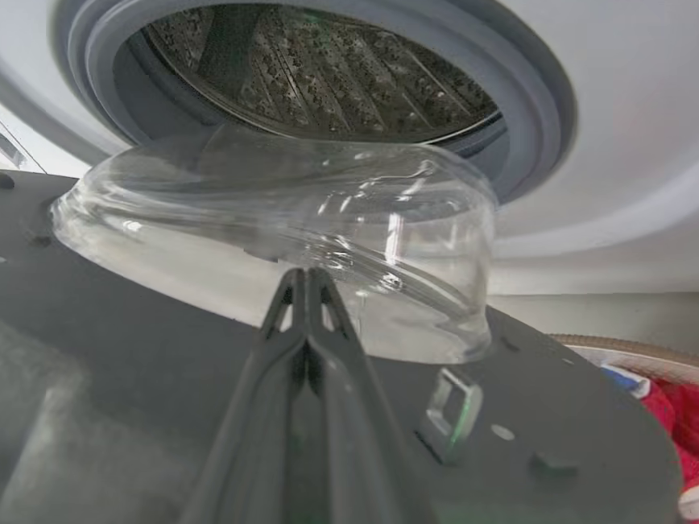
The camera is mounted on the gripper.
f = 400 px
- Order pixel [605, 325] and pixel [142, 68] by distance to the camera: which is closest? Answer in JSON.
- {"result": "pixel [142, 68]"}
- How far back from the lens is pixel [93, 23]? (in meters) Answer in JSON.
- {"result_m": 0.187}
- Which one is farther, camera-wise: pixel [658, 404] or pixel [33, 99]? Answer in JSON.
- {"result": "pixel [658, 404]"}
